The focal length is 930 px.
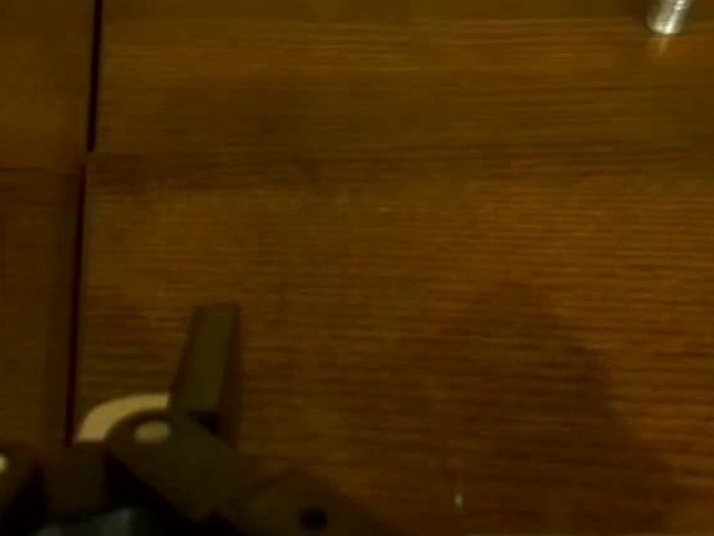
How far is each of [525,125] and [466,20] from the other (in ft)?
0.162

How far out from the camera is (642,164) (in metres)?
0.246

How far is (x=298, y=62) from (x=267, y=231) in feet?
0.220

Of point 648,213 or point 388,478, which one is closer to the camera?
point 388,478

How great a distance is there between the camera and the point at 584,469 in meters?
0.185

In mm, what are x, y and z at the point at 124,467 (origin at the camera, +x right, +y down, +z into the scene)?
(-28, 24, 110)

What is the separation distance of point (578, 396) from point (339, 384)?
1.96 inches

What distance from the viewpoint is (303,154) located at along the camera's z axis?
23.6 cm

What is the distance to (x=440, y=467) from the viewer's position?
182 millimetres

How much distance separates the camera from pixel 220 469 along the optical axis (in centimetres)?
10.7

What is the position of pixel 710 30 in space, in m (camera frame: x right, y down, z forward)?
(0.109, -0.074, 0.290)

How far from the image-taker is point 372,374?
194 millimetres

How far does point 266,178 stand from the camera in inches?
9.00

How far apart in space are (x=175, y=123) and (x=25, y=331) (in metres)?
0.073

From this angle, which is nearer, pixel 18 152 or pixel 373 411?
pixel 373 411

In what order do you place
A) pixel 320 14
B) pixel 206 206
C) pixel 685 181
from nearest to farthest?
pixel 206 206 → pixel 685 181 → pixel 320 14

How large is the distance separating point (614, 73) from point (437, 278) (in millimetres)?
100

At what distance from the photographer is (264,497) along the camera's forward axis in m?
0.096

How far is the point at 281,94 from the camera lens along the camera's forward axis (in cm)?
25.2

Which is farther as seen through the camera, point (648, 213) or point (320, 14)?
point (320, 14)

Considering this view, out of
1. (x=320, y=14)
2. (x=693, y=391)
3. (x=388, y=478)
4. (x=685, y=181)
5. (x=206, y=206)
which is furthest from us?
(x=320, y=14)

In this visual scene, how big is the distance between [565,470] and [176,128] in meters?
0.128

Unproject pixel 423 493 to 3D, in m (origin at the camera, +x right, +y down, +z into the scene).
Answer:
(0.012, 0.043, 0.178)
